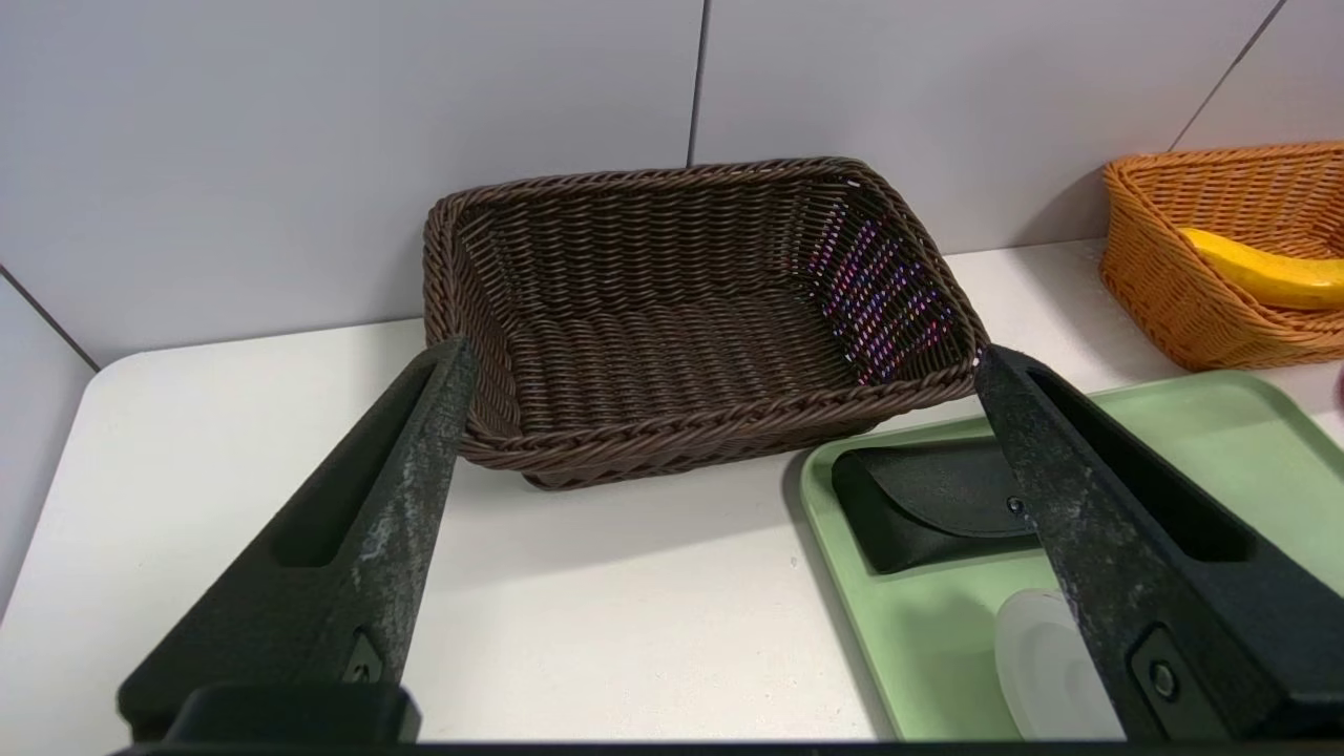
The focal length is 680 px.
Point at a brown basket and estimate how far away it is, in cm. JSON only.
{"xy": [711, 311], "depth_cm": 49.5}
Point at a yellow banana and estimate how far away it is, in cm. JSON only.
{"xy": [1289, 281], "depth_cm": 50.8}
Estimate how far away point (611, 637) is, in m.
0.357
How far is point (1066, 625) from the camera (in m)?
0.297
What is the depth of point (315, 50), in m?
0.336
